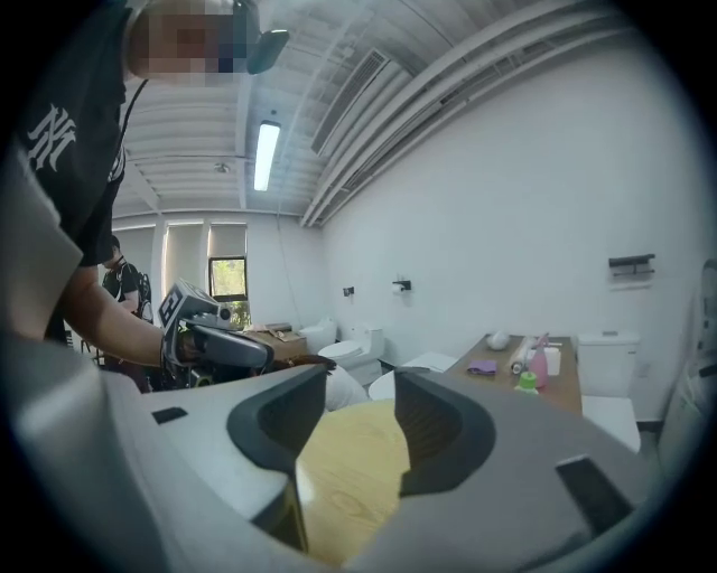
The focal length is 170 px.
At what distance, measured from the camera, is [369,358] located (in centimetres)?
167.7

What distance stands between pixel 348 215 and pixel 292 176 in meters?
1.039

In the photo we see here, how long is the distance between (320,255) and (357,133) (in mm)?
2369

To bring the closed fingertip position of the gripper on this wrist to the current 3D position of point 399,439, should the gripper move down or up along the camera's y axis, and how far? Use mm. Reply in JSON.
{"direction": "down", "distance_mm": 305}

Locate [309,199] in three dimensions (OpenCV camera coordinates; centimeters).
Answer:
(-94.0, -156.4, 288.5)

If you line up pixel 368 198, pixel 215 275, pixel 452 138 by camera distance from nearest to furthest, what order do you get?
pixel 452 138 → pixel 368 198 → pixel 215 275

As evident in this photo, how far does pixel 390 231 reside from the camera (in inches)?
70.55

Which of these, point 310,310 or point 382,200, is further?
point 310,310

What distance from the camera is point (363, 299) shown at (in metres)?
2.304

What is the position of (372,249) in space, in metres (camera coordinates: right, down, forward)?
(0.148, -0.437, 2.075)

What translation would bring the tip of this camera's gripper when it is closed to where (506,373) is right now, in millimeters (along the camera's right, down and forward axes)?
(634, 330, 437)

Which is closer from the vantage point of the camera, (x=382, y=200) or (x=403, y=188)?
(x=403, y=188)

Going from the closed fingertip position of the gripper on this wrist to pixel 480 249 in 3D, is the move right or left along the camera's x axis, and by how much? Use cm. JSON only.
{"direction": "right", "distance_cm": 85.6}

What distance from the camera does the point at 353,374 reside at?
63.81 inches

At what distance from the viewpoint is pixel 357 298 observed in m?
2.421

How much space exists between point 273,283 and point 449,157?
311.2 centimetres

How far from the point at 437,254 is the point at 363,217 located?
1.213m

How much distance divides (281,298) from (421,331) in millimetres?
2486

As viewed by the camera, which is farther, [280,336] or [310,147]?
[280,336]

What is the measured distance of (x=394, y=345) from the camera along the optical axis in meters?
1.853

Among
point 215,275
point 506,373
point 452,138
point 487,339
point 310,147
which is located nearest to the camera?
point 506,373

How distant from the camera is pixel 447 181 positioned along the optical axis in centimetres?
118.4

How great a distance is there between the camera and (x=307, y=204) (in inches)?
118.93

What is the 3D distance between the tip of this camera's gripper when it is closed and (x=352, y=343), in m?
1.818

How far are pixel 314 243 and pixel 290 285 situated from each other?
0.984 metres

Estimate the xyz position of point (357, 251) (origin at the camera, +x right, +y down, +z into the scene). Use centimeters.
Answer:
(-3.7, -46.0, 234.1)

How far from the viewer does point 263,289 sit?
9.231 feet
